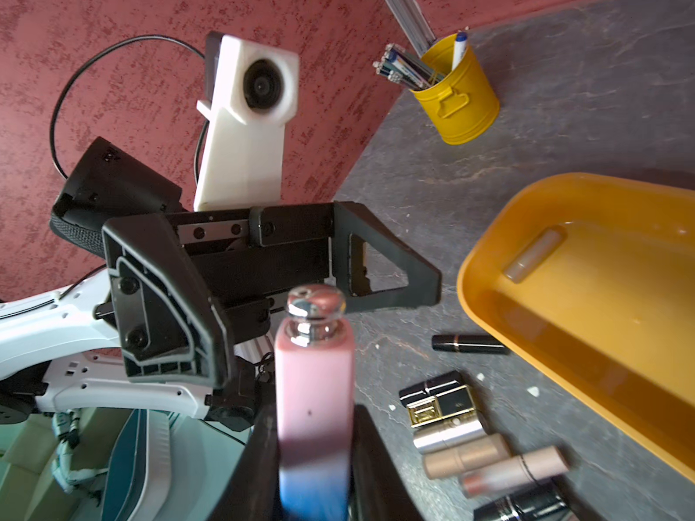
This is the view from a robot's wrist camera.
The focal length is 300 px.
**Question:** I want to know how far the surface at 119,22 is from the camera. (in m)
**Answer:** roughly 0.443 metres

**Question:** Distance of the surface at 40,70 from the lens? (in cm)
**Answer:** roughly 41.3 centimetres

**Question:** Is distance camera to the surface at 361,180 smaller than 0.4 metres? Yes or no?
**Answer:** no

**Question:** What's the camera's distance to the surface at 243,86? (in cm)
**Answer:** roughly 13.4 centimetres

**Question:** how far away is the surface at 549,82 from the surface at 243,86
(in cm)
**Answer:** roughly 48.6 centimetres

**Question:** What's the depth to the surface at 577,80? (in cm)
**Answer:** roughly 42.4 centimetres

